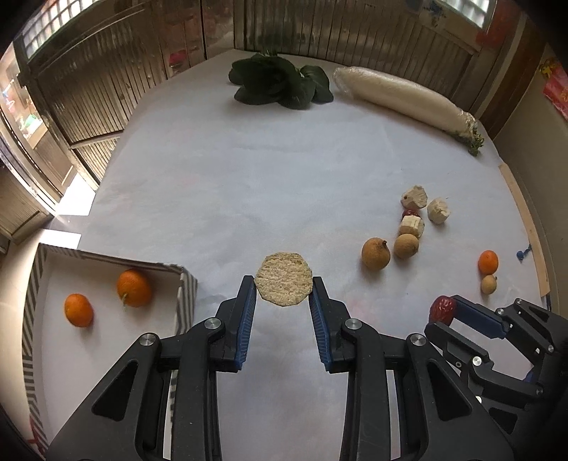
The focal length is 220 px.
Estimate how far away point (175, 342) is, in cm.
7.2
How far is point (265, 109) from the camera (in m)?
0.290
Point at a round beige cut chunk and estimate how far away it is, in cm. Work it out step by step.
Pixel: (283, 281)
Edge pixels: (254, 279), (311, 279)
Span in pixels = 311 - 254 = 57 px
Physical span ~ 3.0 cm
Depth = focal length * physical span / span in pixels = 220 * 3.0 / 57 = 11.6 cm
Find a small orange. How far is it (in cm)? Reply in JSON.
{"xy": [133, 285], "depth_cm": 13.9}
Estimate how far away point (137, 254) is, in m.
0.182
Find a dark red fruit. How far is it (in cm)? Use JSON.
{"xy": [442, 309], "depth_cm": 11.7}
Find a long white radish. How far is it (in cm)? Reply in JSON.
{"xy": [405, 96], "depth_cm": 28.1}
